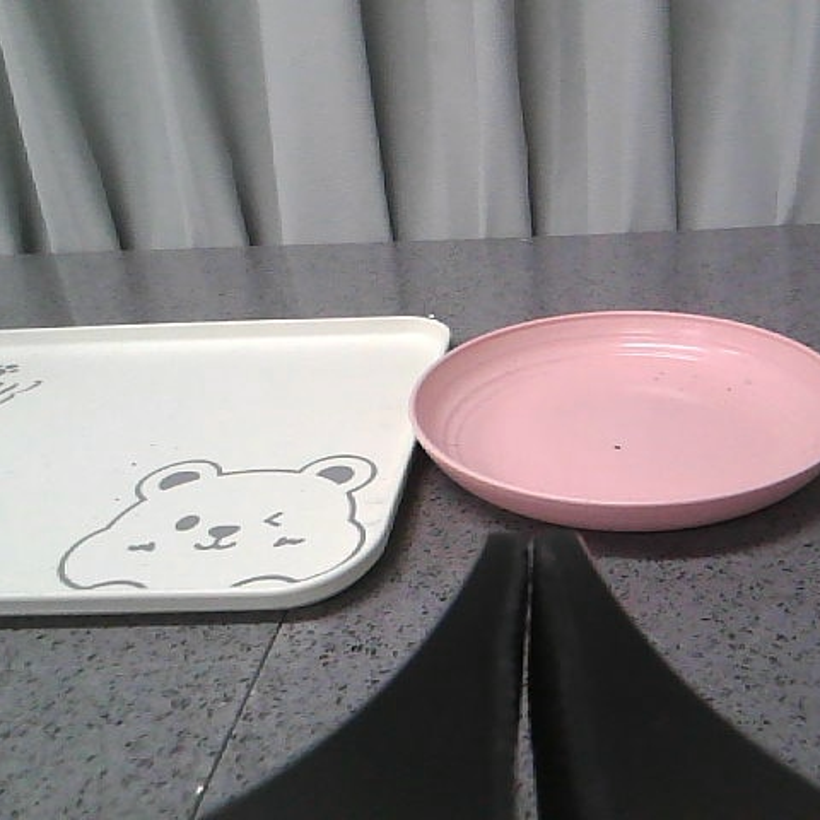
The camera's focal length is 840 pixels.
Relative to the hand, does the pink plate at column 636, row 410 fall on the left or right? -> Horizontally, the pink plate at column 636, row 410 is offset from the gripper to the right.
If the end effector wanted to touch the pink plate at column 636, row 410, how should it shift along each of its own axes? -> The hand-frame displacement from the fingertips to the pink plate at column 636, row 410 is 5.5 cm to the right, 8.8 cm down and 27.6 cm forward.
